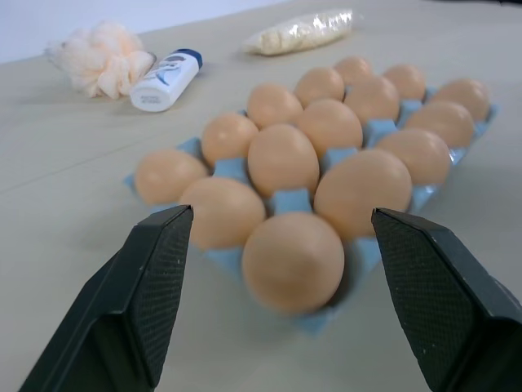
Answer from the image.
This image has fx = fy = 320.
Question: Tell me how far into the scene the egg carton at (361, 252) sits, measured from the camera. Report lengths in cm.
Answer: Maybe 12.9 centimetres.

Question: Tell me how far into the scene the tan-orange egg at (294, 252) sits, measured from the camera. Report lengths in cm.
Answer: Maybe 11.9 centimetres.

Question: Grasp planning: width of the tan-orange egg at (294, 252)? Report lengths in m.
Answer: Looks like 0.039 metres.

